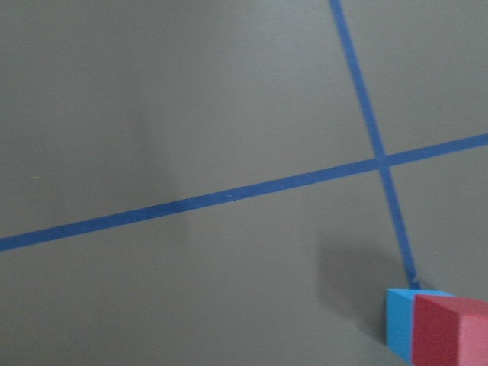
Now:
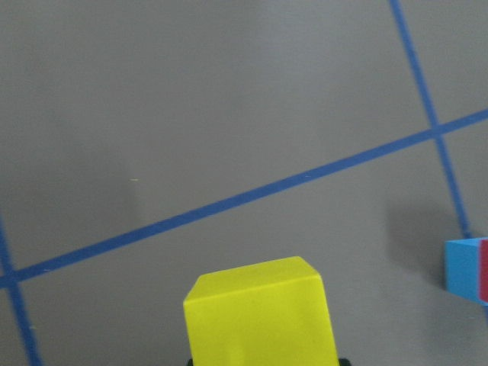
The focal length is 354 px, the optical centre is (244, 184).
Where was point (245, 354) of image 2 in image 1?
out of view
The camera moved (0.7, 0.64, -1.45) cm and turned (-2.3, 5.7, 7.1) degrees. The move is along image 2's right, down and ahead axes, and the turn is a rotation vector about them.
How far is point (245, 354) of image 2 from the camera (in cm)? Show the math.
In image 1: out of view, so can't triangulate
Estimated depth: about 12.7 cm
